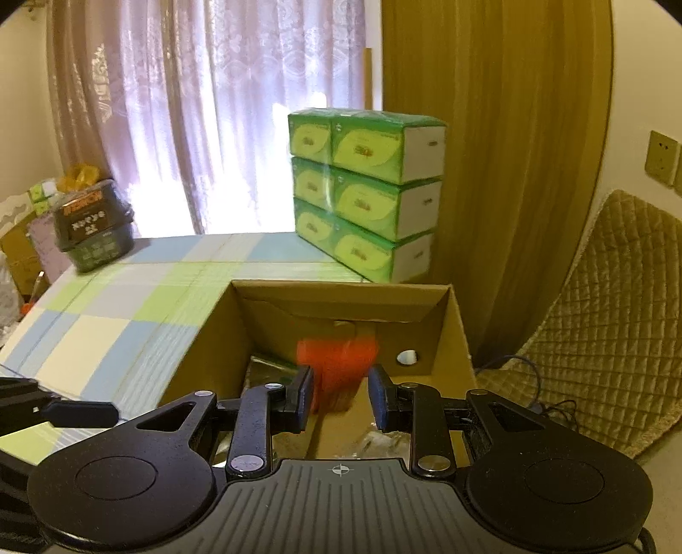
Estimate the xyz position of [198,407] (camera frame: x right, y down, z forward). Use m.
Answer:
(-0.039, 0.031, 0.077)

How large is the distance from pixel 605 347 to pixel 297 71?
139.5cm

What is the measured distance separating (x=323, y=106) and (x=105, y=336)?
1198 mm

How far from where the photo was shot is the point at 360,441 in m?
0.283

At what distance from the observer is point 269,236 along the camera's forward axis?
25.05 inches

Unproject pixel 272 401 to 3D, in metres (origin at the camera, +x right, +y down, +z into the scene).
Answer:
(-0.020, 0.032, 0.092)

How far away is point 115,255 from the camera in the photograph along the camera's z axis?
0.595 metres

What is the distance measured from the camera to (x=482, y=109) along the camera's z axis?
462mm

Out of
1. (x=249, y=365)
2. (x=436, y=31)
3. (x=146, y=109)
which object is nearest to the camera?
(x=249, y=365)

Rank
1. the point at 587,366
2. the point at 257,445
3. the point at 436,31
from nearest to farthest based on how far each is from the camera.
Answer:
the point at 257,445 → the point at 436,31 → the point at 587,366

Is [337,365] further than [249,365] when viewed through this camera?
No

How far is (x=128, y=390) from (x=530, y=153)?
780 millimetres

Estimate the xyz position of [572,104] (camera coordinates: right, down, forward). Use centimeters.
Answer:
(46.1, -37.7, 41.8)

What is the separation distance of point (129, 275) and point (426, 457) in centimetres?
66.3

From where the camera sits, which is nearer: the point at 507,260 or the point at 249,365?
the point at 249,365

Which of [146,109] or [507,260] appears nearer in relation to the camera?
[507,260]

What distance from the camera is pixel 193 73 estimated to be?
106.1 cm

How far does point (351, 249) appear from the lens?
490 mm

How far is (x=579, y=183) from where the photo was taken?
1.700ft

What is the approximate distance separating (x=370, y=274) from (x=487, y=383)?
453mm

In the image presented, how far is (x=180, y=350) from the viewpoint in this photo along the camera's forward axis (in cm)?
39.3

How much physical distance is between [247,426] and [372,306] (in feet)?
0.736

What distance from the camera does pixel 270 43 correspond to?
1013mm
